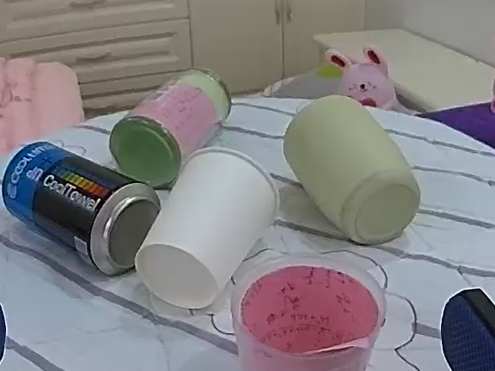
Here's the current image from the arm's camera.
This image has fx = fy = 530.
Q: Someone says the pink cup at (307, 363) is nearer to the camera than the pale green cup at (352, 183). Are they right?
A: yes
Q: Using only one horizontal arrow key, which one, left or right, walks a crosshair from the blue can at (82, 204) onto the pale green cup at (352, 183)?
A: right
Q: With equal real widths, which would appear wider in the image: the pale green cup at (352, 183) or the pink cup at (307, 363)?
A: the pink cup
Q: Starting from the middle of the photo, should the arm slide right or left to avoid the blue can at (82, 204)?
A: right
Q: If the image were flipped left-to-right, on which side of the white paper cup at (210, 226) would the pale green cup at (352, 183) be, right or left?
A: left
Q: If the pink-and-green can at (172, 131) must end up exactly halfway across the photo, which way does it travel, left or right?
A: right
